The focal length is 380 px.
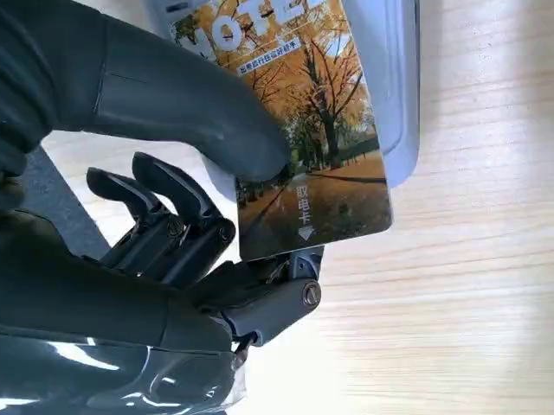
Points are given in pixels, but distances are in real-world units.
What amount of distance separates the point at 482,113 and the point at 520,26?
33 mm

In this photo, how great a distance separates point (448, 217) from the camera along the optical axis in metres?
0.18

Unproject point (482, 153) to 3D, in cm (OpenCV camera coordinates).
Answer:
(8.9, -2.3, 15.9)

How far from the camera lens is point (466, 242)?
0.19m

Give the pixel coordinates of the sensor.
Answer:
(397, 96)

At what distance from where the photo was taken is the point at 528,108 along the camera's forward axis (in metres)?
0.14

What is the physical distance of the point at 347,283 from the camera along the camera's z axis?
220 mm

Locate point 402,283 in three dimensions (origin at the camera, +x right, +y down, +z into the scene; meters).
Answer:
(0.072, 0.043, 0.211)

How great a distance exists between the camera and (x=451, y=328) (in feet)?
0.74

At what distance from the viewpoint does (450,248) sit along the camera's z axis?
19.1 centimetres

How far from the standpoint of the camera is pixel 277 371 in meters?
0.29

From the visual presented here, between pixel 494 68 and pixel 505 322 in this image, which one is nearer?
pixel 494 68

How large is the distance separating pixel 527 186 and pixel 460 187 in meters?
0.03

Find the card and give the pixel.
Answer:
(311, 147)

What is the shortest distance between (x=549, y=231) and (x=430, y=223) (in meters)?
0.05

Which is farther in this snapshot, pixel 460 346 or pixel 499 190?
pixel 460 346

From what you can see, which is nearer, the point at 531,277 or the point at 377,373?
the point at 531,277

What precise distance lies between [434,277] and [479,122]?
91 mm

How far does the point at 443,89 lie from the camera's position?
5.78 inches
